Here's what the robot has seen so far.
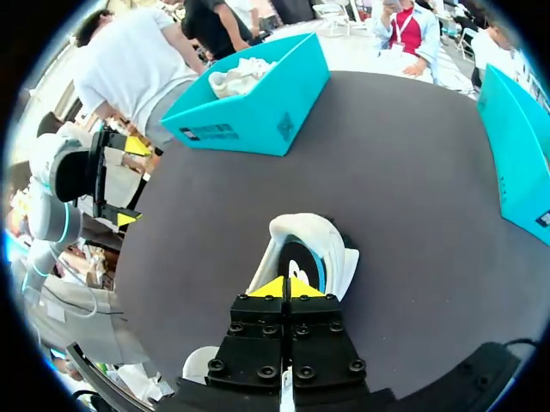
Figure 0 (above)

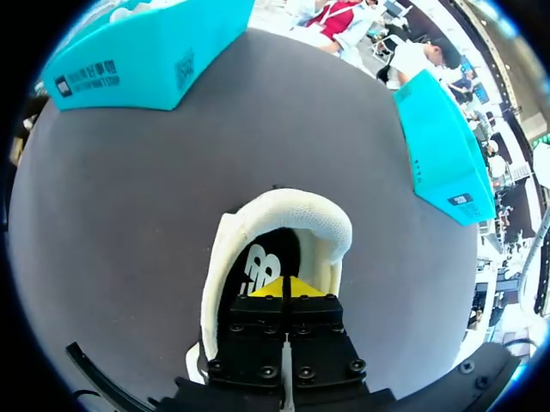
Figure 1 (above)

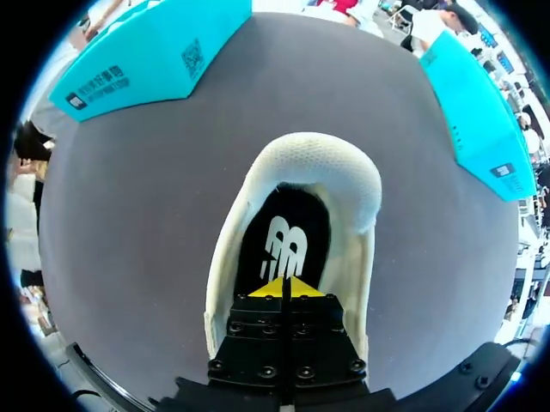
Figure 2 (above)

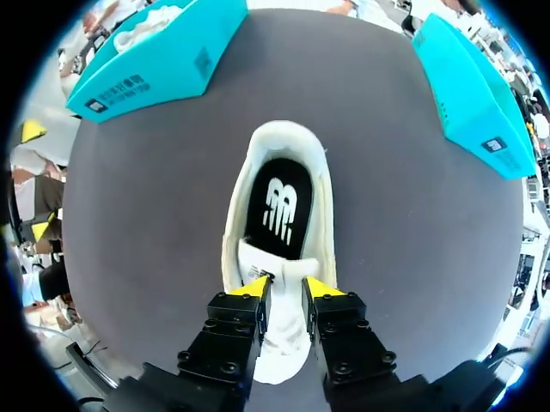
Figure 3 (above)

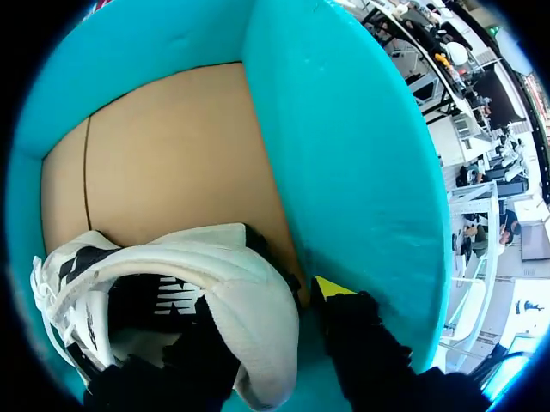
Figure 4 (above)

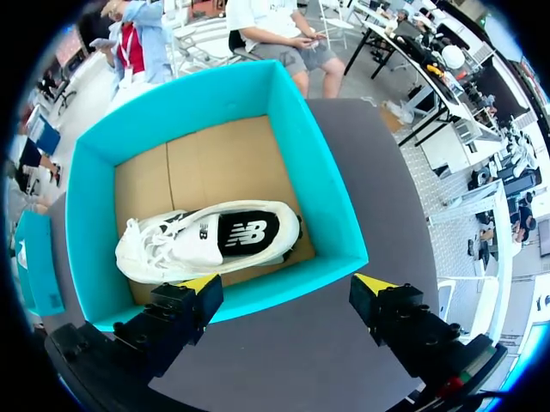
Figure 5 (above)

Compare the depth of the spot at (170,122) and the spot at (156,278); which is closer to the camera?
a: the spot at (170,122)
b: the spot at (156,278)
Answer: b
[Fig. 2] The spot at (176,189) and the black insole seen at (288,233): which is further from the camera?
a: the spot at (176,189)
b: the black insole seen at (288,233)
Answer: a
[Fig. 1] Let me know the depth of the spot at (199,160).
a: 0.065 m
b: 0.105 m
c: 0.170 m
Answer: c
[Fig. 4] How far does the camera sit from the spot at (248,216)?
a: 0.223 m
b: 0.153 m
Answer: b
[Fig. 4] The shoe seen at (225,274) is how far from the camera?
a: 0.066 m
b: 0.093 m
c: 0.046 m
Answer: a
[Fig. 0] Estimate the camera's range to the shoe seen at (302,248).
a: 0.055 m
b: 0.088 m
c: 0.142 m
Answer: c
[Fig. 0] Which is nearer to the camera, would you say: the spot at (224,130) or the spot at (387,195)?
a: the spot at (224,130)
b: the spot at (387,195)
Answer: b
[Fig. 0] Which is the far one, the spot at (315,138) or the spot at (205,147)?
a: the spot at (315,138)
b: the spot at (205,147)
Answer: b
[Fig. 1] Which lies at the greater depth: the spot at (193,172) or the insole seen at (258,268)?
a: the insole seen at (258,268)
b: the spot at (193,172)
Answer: b
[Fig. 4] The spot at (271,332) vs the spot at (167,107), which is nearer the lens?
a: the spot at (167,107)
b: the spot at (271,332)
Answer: b
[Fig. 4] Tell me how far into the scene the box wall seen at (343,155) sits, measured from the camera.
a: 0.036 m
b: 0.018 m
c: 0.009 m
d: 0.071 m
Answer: d
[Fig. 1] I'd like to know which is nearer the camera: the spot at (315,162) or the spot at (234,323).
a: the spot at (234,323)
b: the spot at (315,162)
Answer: a
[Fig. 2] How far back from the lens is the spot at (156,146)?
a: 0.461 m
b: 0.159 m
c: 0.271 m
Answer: b
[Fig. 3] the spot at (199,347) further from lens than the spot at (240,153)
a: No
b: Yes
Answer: a
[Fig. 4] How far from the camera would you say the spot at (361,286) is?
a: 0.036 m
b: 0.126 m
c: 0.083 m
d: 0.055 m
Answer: c
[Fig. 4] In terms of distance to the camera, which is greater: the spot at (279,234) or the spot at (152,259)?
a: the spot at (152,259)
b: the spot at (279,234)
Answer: b
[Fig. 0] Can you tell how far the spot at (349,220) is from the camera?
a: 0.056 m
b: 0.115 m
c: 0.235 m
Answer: c
